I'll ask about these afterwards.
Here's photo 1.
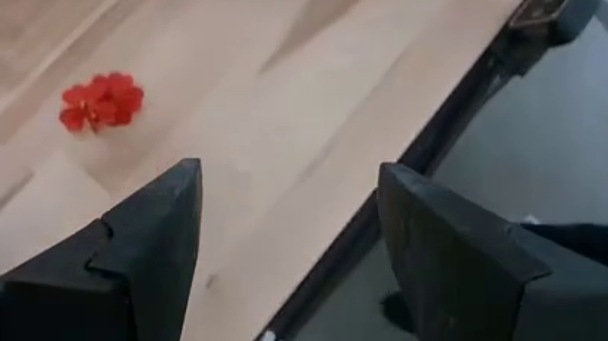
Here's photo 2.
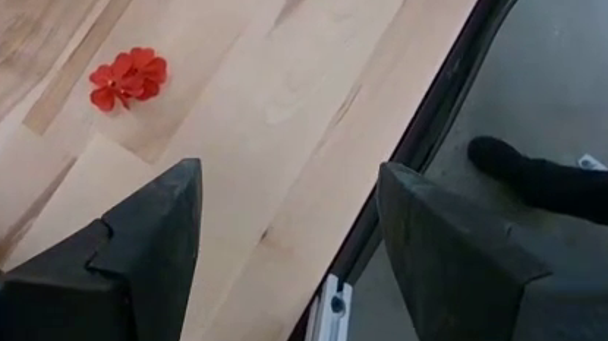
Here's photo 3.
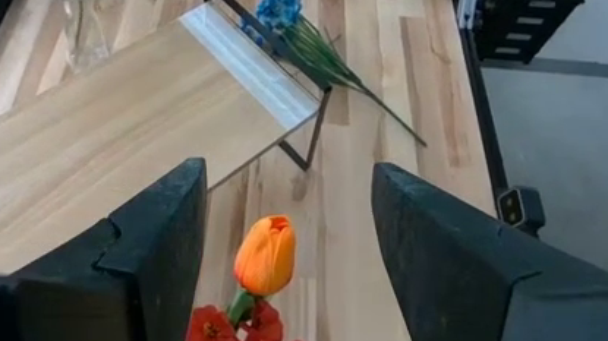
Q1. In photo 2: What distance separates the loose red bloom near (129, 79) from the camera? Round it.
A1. 31 centimetres.

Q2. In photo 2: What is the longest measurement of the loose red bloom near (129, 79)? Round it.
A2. 6 centimetres.

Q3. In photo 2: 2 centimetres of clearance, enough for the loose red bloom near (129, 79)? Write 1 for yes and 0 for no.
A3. 0

